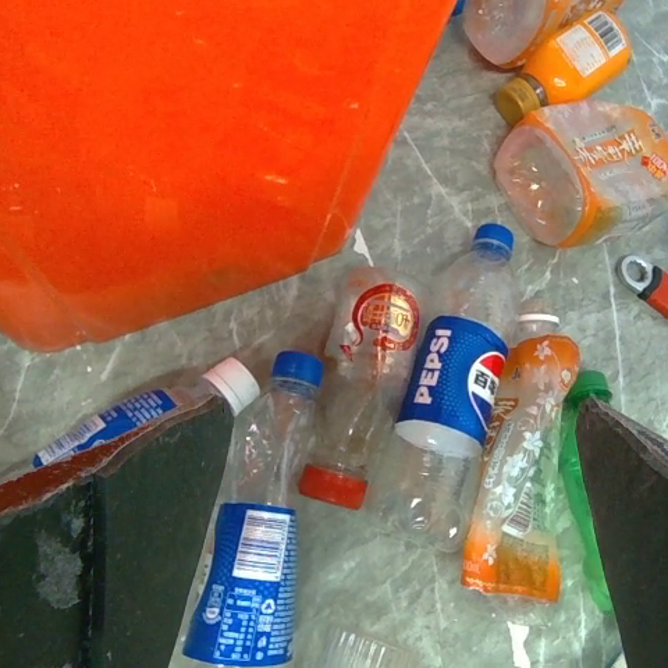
Query: Left or right: where is the orange bin at 109,156 relative to the jaws?
Result: To center on the orange bin at 109,156, the arm must translate left.
Query: camera to the orange bin at 109,156 distance pls
Measure in millimetres.
Result: The camera sees the orange bin at 109,156 at a depth of 228 mm.
